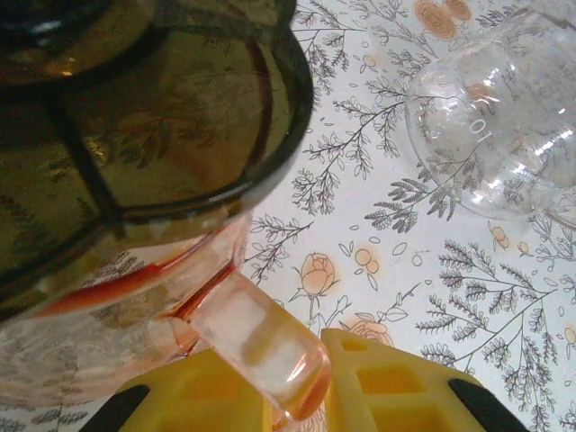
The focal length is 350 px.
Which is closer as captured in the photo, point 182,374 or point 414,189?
point 182,374

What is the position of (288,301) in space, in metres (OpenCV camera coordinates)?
(-0.001, 0.035, 0.145)

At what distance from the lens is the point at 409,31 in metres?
0.25

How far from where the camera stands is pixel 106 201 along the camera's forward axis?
132 millimetres

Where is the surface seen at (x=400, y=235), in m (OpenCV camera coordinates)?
(0.056, 0.010, 0.180)

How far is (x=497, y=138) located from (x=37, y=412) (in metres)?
0.28

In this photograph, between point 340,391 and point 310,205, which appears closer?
point 340,391

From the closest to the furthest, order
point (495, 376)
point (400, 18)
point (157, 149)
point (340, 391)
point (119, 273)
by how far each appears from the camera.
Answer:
point (340, 391), point (119, 273), point (157, 149), point (495, 376), point (400, 18)

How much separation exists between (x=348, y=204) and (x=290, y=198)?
31 mm

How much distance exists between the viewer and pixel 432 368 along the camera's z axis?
68 millimetres

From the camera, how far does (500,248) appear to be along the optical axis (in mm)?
205

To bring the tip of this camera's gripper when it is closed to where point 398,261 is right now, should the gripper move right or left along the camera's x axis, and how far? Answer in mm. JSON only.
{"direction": "right", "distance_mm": 51}

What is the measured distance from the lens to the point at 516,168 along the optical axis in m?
0.24

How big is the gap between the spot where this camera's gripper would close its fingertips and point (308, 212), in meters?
0.08

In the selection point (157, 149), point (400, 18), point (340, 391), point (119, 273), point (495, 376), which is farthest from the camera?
point (400, 18)

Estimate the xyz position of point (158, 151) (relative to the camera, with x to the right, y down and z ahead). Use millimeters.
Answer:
(-55, -27, 146)

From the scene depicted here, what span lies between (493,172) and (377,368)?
0.673ft

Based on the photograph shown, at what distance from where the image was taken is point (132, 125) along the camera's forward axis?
0.15 metres

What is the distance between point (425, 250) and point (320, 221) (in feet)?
0.20

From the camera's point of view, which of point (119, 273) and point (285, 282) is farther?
point (285, 282)

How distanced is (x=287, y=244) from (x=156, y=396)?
0.322ft

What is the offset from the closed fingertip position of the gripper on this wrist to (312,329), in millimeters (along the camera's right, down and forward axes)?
(7, 12, 50)

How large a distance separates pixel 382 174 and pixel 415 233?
0.04 meters

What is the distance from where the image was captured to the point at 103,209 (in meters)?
0.13

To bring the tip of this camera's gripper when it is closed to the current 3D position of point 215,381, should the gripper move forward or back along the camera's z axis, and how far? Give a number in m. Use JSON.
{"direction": "back", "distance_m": 0.022}

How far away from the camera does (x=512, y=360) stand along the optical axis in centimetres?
17.9

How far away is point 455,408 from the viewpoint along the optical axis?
5.5 centimetres
